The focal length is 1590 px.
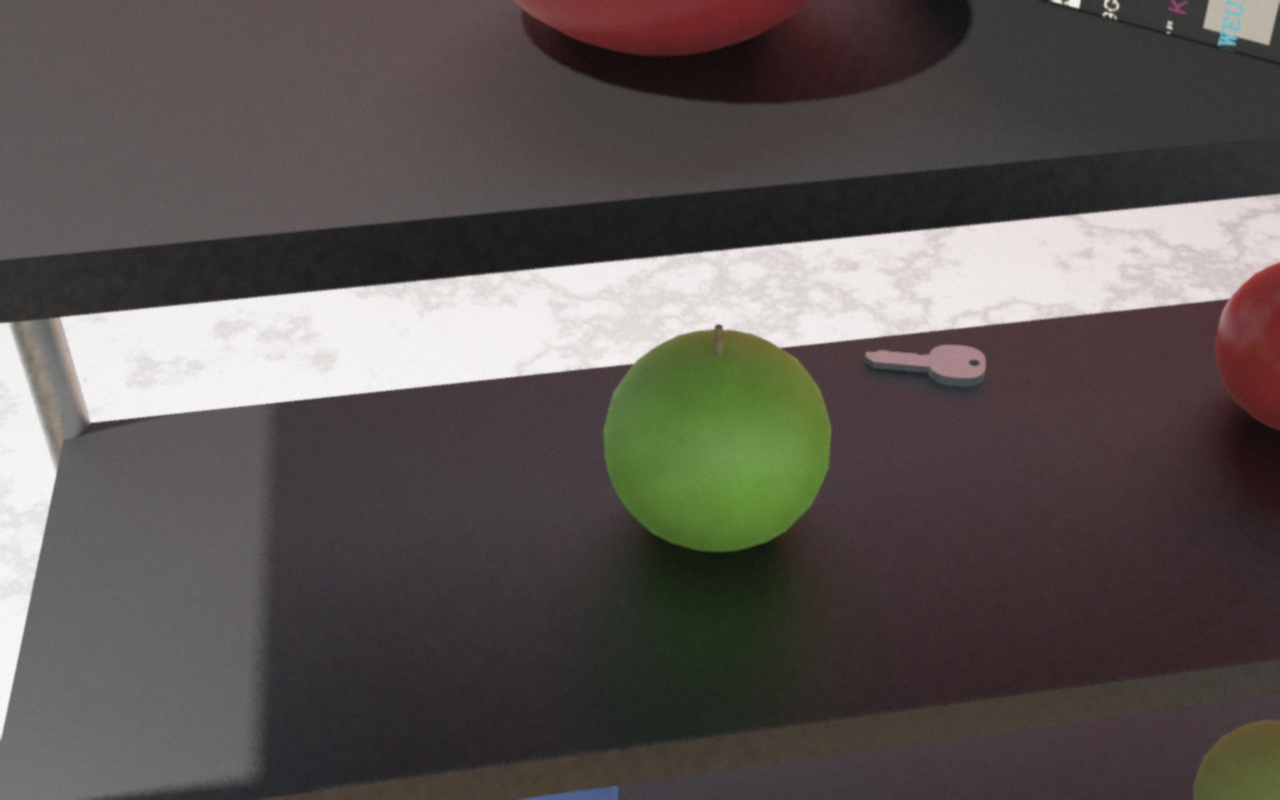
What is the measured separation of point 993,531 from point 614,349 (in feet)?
5.720

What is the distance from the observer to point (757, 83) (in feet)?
1.209

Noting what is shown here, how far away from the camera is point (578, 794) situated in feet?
1.734

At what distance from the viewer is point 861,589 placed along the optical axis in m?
0.477

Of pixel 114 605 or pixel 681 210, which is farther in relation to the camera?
pixel 114 605

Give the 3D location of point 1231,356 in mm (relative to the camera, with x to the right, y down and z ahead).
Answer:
(193, -14, 518)

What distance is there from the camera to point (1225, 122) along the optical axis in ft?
1.145

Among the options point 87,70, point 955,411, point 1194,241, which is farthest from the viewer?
point 1194,241

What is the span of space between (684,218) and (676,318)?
1.959m

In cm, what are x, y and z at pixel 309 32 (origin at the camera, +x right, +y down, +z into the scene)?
(-8.2, -9.2, 39.6)

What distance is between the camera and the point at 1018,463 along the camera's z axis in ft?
1.714

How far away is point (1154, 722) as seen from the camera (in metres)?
0.654

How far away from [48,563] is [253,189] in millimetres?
212

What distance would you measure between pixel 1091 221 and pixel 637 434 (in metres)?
2.160

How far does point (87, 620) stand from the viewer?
0.472 m

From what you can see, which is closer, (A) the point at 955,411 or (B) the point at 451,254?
(B) the point at 451,254

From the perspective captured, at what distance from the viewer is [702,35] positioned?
361 mm
